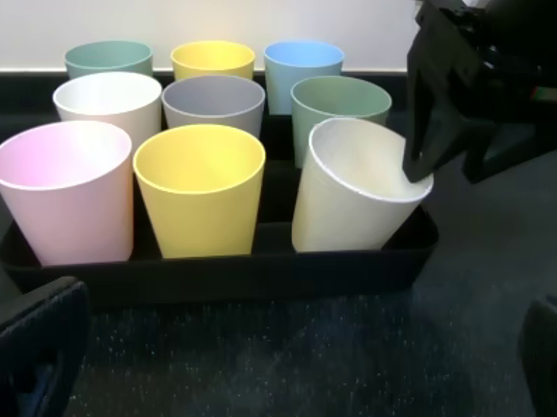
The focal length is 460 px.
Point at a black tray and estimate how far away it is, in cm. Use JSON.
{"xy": [216, 278], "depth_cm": 26.4}
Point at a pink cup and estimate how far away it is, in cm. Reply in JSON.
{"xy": [65, 188], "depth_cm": 22.5}
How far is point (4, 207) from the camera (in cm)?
35.6
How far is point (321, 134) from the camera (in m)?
0.285
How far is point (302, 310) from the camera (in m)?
0.280
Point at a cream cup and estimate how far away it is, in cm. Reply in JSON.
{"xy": [351, 195], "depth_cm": 24.8}
